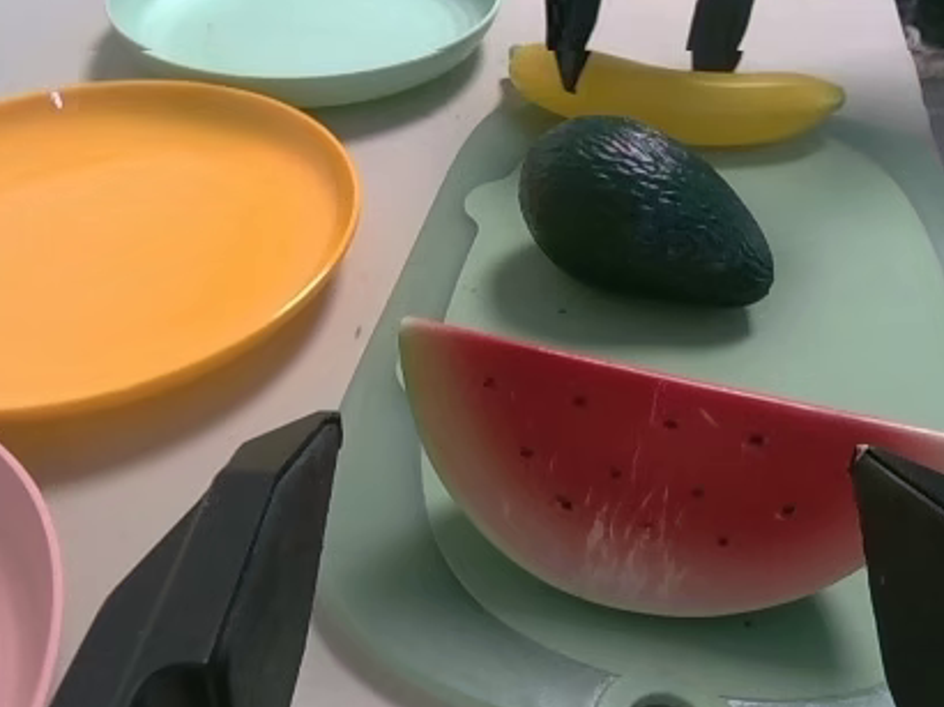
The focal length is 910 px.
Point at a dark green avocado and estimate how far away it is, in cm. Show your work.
Location: (629, 213)
Edge pixels: (521, 185), (760, 233)
Span in pixels = √((760 - 521)² + (233 - 185)²) = 244 px
Actual span ≈ 8.2 cm
Distance from the camera = focal length · actual span / span in pixels = 910 · 8.2 / 244 = 30.6 cm
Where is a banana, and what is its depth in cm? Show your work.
Location: (701, 109)
Edge pixels: (513, 83), (825, 118)
Span in pixels = √((825 - 513)² + (118 - 83)²) = 314 px
Actual span ≈ 13.8 cm
Distance from the camera = focal length · actual span / span in pixels = 910 · 13.8 / 314 = 40.0 cm
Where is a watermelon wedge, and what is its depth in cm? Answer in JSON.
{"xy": [650, 491], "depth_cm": 21.0}
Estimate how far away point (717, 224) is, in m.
0.295
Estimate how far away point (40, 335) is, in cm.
30.1
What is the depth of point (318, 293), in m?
0.326
